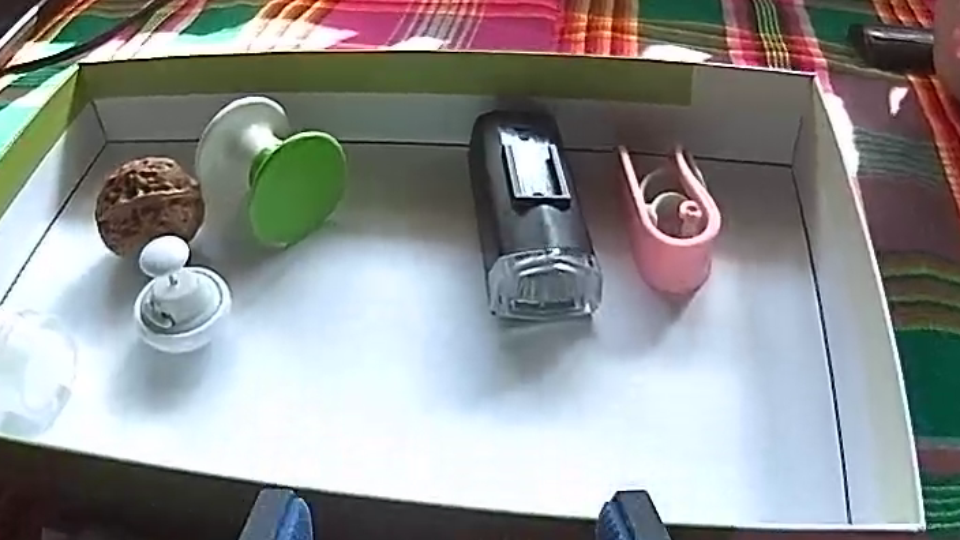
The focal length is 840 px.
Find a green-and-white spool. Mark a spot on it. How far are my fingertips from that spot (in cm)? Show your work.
Where the fingertips would meet: at (452, 534), depth ≈ 12.9 cm
Green-and-white spool: at (276, 175), depth ≈ 22.2 cm
Forward = object depth − fingertip depth = 22.2 − 12.9 = 9.3 cm
Right of the fingertips ≈ -4.7 cm
Down from the fingertips ≈ -7.1 cm
Distance = √(forward² + right² + down²) = √(9.3² + (-4.7)² + (-7.1)²) = 12.6 cm
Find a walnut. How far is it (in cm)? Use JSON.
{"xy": [149, 202], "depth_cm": 22.2}
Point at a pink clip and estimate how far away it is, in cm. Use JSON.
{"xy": [671, 222], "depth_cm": 22.5}
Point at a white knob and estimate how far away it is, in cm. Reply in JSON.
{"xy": [180, 304], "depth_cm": 20.3}
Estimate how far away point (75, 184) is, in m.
0.265
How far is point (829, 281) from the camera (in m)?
0.203
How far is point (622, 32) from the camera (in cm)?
31.0
